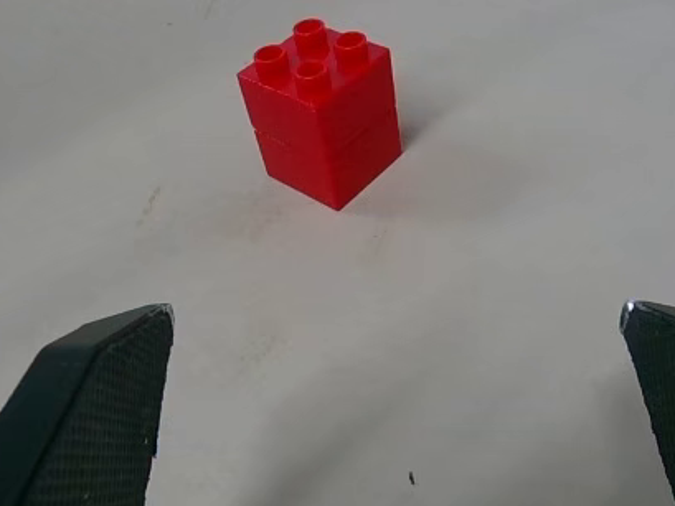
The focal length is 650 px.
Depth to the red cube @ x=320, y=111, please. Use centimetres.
~16 centimeters
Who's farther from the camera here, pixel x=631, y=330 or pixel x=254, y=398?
Pixel x=254, y=398
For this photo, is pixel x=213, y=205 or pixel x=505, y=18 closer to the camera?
Pixel x=213, y=205
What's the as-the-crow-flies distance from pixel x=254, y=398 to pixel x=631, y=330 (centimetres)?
~8 centimeters
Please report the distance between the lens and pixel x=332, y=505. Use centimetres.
~12 centimeters
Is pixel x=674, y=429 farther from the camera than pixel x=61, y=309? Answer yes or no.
No
